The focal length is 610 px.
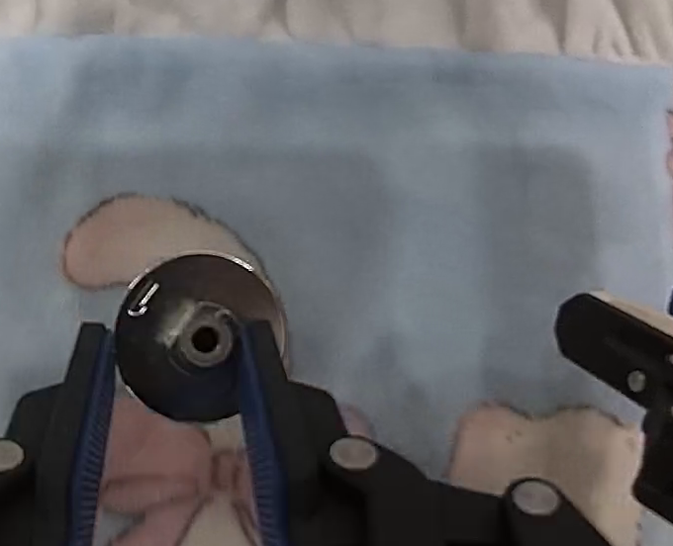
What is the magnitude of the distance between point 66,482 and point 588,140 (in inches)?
9.35

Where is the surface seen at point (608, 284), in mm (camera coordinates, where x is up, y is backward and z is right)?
(-8, -239, 116)

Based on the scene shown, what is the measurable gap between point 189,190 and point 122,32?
0.178ft

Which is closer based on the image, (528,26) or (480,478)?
(480,478)

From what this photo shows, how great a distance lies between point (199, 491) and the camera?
0.170 meters

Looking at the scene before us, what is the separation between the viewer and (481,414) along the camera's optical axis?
20.9 cm

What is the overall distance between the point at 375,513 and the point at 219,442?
0.366 feet

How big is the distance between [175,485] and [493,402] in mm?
112

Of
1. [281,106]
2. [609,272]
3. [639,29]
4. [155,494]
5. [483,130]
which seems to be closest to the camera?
[155,494]

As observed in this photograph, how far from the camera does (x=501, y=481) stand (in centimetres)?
21.1

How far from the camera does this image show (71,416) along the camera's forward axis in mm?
83

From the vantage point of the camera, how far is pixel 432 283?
0.673 feet

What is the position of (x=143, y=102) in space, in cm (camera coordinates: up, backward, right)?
(5.1, -17.0, -5.7)

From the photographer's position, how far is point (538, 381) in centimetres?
22.0

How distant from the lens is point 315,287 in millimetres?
189

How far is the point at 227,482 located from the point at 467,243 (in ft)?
0.368

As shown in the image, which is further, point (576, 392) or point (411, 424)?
point (576, 392)

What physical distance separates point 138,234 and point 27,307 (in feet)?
0.127

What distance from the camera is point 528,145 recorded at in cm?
22.8

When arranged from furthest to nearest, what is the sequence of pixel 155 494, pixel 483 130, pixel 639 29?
1. pixel 639 29
2. pixel 483 130
3. pixel 155 494

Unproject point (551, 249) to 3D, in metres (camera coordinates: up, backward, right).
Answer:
(0.007, -0.227, 0.085)

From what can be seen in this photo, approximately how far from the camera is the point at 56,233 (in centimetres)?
15.9

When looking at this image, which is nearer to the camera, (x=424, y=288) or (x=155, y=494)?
(x=155, y=494)
